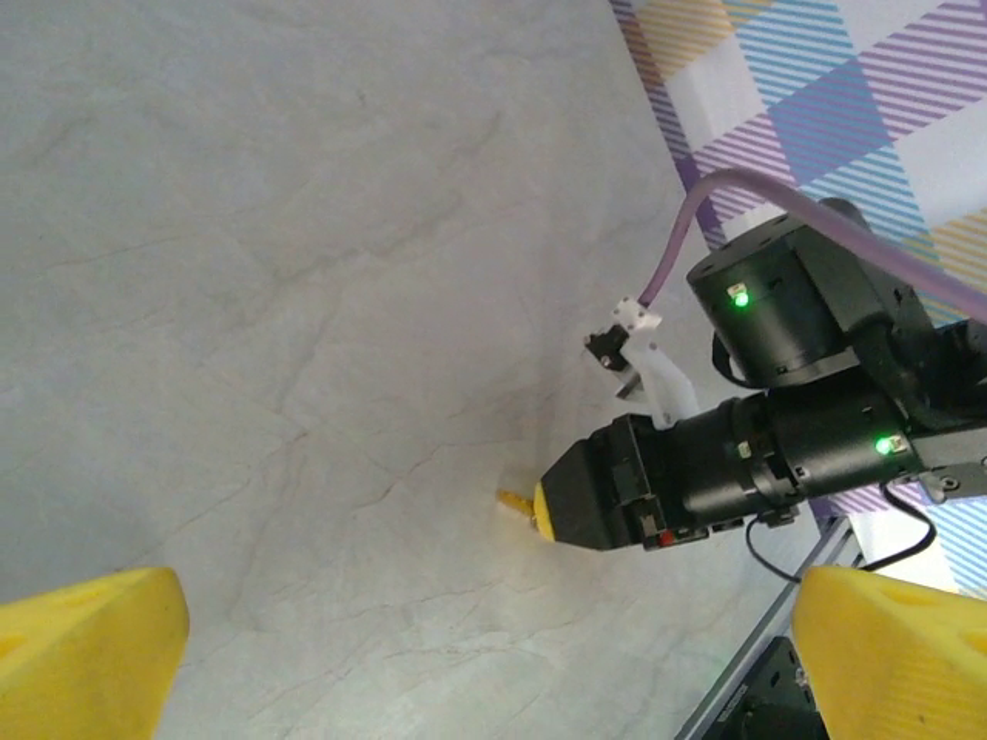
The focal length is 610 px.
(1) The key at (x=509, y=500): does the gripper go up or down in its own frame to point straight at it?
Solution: down
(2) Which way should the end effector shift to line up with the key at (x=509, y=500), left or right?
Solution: right
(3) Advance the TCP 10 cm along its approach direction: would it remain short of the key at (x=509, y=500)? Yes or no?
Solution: yes
